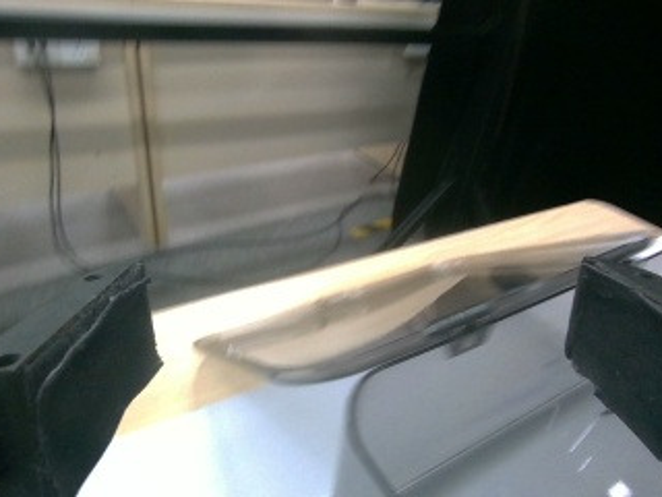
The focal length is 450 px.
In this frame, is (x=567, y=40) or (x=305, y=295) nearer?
(x=305, y=295)

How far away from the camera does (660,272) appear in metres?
0.400

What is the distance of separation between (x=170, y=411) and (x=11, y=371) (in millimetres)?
188

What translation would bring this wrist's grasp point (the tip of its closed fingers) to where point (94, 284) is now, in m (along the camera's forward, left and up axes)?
(-0.034, 0.048, 0.001)

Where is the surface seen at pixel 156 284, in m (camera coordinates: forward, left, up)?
(1.288, 0.509, -0.105)

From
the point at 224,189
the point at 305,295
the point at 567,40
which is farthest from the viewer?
the point at 224,189

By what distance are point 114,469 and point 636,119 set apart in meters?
1.359

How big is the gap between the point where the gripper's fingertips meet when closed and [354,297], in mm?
245

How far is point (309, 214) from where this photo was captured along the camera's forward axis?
1.752 metres

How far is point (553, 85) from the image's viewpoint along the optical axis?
1290 millimetres

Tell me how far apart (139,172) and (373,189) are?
103.6 cm

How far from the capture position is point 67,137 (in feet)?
3.569

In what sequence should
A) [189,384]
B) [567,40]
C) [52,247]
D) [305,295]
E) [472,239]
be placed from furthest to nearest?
1. [52,247]
2. [567,40]
3. [472,239]
4. [305,295]
5. [189,384]

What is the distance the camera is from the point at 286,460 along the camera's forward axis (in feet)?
0.684

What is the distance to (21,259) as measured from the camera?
1.300m

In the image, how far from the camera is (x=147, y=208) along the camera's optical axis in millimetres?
1339

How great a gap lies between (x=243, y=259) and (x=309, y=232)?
0.295 metres

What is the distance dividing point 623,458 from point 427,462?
10.6cm

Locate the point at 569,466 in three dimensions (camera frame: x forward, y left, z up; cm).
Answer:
(22.7, -11.9, -10.9)

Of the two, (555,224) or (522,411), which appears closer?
(522,411)

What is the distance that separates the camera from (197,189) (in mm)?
1764

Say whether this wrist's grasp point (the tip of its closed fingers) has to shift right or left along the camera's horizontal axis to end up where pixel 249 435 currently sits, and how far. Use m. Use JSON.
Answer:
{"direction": "left", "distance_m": 0.045}

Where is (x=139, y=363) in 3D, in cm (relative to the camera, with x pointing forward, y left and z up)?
(8.5, 3.7, -2.2)

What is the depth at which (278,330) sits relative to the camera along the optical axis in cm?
30.1

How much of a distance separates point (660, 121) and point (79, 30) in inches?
50.09

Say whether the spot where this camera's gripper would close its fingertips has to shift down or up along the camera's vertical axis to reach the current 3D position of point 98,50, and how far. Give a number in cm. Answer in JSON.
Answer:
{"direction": "up", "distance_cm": 46.9}

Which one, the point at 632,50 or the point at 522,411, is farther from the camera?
the point at 632,50
